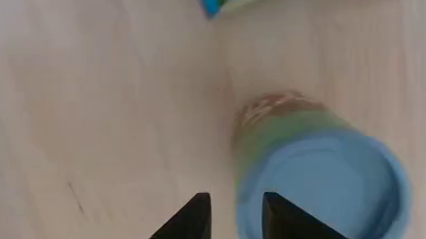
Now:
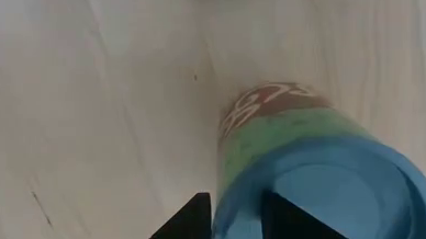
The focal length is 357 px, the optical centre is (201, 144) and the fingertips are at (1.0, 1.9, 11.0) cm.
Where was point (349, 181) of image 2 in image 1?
[339, 168]
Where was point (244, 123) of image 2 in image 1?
[256, 122]
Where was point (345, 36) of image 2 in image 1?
[341, 54]
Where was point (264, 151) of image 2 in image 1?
[273, 143]
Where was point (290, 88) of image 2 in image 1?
[295, 95]
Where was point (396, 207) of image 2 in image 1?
[377, 191]
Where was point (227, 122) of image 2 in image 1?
[242, 121]
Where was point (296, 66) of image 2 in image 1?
[301, 78]
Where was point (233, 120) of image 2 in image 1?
[247, 119]
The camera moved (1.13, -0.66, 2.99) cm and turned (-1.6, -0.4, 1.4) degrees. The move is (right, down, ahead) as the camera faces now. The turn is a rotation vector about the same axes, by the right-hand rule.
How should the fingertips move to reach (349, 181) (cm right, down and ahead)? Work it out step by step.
Match in image 1: (339, 168)
Lens distortion: small
Corrected for the turn = (339, 168) rotated by (1.6, 0.4, -1.4) degrees = (342, 155)
Shift in y = 155 - 181 = -26 px
Pixels from centre = 155 - 144 = 11 px
Depth = (focal length * move down - pixels from centre * move ahead) / shift = (357 * (-0.66) - 11 * 2.99) / (-26) = (-235.62 - 32.89) / (-26) = -268.51 / (-26) = 10.3 cm
Right of the camera = (x - centre x) * depth / focal length = (349 - 201) * 10.3 / 357 = 4.3 cm
Down from the camera = (y - centre y) * depth / focal length = (181 - 144) * 10.3 / 357 = 1.1 cm
From the fingertips = (right, down, depth) - fingertips = (4.3, 1.1, 10.3) - (1.0, 1.9, 11.0) = (3.3, -0.8, -0.7) cm
Between the fingers? maybe
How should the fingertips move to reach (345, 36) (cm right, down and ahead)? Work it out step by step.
Match in image 1: (341, 54)
Lens distortion: small
Corrected for the turn = (341, 54) rotated by (1.6, 0.4, -1.4) degrees = (343, 40)
Shift in y = 40 - 36 = 4 px, too small to triangulate
Depth by eye ~ 16.0 cm
Right of the camera = (x - centre x) * depth / focal length = (345 - 201) * 16.0 / 357 = 6.5 cm
Down from the camera = (y - centre y) * depth / focal length = (36 - 144) * 16.0 / 357 = -4.8 cm
From the fingertips = (right, down, depth) - fingertips = (6.5, -4.8, 16.0) - (1.0, 1.9, 11.0) = (5.5, -6.7, 5.0) cm
Between the fingers? no
